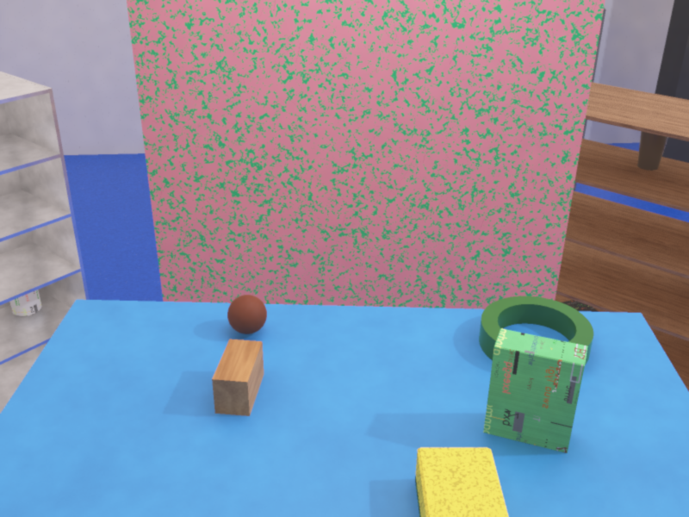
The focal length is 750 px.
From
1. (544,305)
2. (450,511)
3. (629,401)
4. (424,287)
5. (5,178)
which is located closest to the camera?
(450,511)

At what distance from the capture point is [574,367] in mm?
570

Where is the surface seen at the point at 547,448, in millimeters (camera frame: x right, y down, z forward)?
(167, 156, 614)

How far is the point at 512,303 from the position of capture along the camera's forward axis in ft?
2.521

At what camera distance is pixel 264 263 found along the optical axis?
3.870ft

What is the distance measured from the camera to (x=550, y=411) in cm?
59.6

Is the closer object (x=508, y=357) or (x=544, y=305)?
(x=508, y=357)

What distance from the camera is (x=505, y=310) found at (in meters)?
0.761

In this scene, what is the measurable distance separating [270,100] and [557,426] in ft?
2.108

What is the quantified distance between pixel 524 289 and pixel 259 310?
0.583m

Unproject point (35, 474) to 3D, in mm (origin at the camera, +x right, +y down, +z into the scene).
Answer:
(-241, 169, 582)

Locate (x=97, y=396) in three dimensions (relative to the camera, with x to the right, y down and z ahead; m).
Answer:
(-0.221, 0.124, 0.667)

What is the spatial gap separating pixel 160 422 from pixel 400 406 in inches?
8.18

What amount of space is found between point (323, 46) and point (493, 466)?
660mm

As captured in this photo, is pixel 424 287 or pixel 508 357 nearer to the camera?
pixel 508 357

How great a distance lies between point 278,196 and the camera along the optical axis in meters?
1.125

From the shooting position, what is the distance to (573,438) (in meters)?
0.625

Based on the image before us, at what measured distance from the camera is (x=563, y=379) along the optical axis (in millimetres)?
579

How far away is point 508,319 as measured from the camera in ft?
2.528

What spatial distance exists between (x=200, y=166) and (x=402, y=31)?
35.3cm

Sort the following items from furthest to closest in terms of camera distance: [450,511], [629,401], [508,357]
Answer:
[629,401] > [508,357] > [450,511]

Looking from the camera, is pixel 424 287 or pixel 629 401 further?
pixel 424 287

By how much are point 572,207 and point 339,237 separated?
98.1 cm
